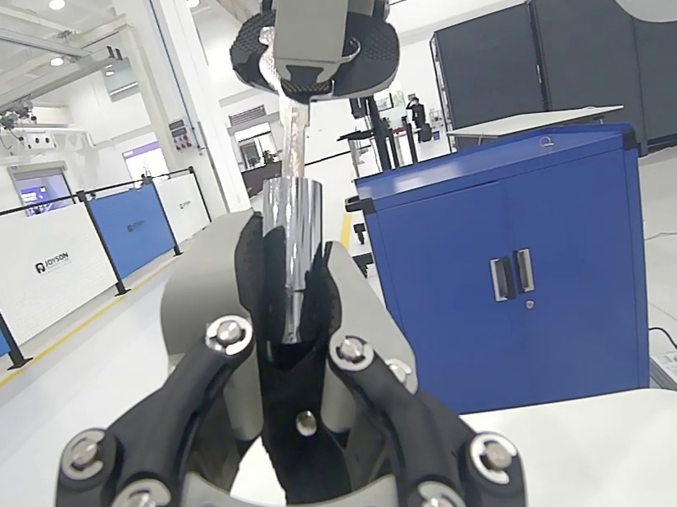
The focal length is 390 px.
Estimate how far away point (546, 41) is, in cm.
356.3
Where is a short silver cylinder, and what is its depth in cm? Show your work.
Location: (293, 204)
Edges: (292, 178), (292, 343)
Span in the image = 343 - 178 = 165 px
Actual span ~ 4.9 cm
Distance from the camera = focal length * actual span / span in the image = 390 * 4.9 / 165 = 11.6 cm
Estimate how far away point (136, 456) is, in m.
0.069
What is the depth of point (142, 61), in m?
5.382
